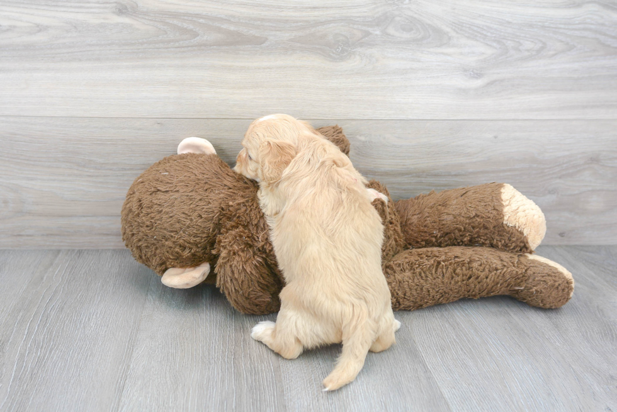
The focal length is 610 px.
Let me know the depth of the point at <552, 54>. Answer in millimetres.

About 797 mm.

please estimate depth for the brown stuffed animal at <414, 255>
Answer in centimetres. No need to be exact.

About 74 cm.

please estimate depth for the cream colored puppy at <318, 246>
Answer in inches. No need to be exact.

About 24 in.

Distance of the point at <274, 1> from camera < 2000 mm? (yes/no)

Yes.

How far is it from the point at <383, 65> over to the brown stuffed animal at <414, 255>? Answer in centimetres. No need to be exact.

About 25 cm.

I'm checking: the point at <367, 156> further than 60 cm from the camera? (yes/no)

Yes.

